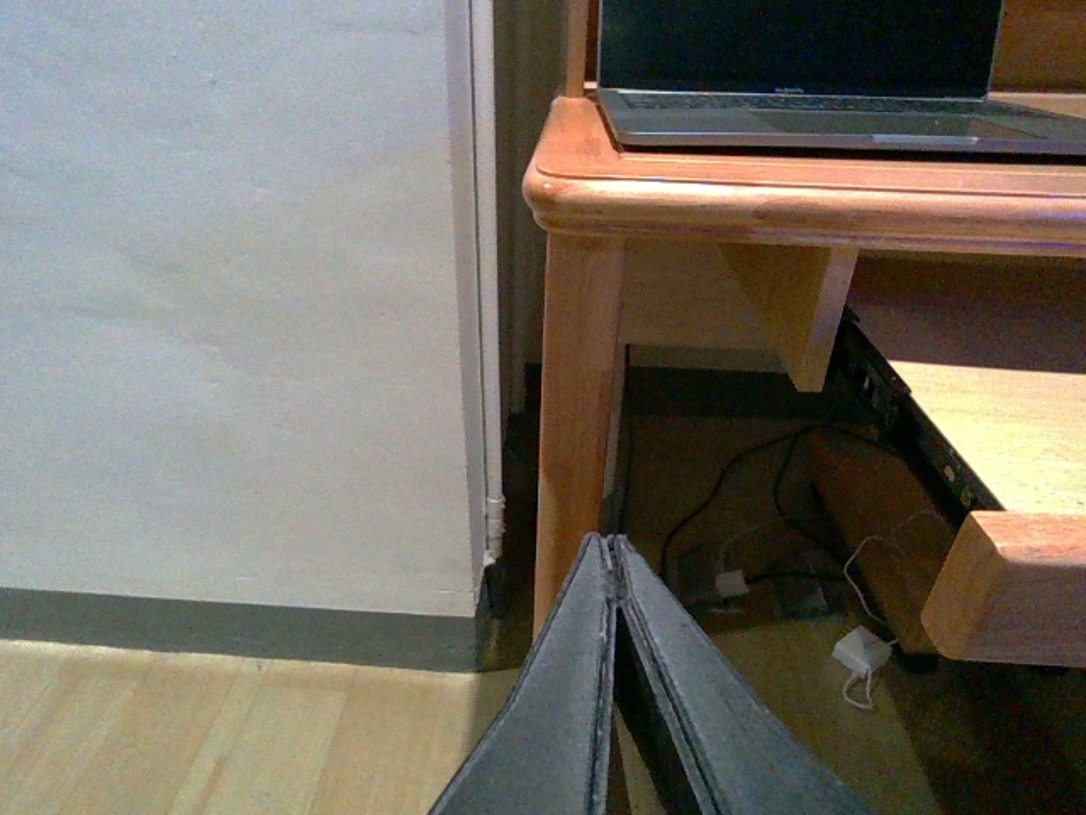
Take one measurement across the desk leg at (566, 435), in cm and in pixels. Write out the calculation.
Real size: about 3.8 cm
Endpoints: (540, 434), (606, 438)
Apparent size = sqrt((606 - 540)^2 + (438 - 434)^2) = 66 px
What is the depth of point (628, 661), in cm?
8.0
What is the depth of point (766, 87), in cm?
52.7
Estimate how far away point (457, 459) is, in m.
0.771
